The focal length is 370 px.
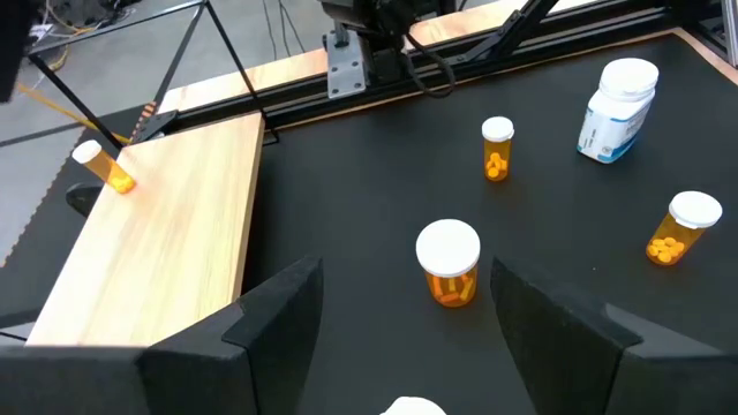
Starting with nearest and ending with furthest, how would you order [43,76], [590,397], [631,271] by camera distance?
[590,397] → [631,271] → [43,76]

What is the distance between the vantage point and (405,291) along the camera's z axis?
1.056ft

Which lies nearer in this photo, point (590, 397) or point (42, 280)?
point (590, 397)

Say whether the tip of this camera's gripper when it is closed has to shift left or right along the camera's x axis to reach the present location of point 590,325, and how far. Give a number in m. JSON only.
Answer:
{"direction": "right", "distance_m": 0.028}

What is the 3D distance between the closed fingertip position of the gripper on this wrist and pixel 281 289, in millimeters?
42

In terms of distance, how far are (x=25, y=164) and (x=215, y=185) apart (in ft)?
9.07

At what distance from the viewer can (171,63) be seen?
2676 millimetres

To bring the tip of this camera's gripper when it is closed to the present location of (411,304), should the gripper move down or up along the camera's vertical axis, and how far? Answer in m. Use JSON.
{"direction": "down", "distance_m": 0.059}

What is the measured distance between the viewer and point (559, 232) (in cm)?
32.2

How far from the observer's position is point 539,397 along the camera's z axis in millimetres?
82

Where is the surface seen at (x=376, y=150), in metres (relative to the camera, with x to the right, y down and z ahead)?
(0.005, -0.071, 0.434)

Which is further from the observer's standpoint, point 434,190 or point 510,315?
point 434,190

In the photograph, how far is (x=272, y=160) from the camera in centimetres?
46.4

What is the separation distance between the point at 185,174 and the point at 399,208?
0.24 metres

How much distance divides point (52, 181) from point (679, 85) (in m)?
2.76

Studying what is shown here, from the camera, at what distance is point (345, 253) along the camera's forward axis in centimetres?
35.9

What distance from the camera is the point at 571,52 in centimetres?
45.6

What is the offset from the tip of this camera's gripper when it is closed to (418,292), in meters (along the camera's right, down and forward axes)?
(0.029, 0.050, 0.209)

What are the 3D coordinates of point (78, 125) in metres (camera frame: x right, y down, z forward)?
(-1.925, -0.568, 2.427)

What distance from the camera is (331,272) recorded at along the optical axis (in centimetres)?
35.0

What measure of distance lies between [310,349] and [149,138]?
0.55 meters

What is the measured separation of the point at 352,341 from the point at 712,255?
286mm

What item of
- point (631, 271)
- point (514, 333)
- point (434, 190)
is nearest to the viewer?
point (514, 333)

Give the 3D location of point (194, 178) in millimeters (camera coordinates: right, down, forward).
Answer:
(-195, -37, 407)

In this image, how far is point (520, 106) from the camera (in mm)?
423

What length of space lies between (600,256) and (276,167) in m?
0.35

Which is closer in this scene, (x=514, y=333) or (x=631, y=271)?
(x=514, y=333)
